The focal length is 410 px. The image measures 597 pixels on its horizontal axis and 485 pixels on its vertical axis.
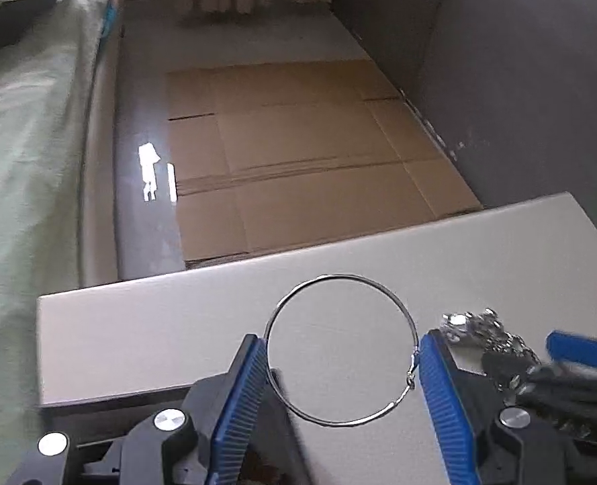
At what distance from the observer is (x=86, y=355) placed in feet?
0.682

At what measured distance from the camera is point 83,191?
50.2 centimetres

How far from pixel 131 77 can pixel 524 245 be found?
47.48 inches

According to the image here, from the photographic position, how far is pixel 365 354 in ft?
0.753

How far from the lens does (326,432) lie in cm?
20.1

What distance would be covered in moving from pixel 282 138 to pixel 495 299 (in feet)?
2.736

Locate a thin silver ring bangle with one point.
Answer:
(342, 287)

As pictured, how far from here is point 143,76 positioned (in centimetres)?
114.0

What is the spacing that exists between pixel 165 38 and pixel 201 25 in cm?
16.2

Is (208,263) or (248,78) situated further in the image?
(248,78)

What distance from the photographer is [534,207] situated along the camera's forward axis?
315mm

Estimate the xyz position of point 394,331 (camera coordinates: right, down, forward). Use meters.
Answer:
(0.057, 0.054, 0.240)

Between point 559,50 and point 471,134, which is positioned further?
point 471,134

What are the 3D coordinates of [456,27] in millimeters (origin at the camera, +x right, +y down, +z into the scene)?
(385, -542, 877)

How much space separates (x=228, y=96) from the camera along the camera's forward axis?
1106 millimetres

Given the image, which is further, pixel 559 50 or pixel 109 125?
pixel 109 125

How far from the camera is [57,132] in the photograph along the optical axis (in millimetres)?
367

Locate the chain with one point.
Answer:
(478,332)

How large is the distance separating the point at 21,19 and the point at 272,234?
2.021 ft
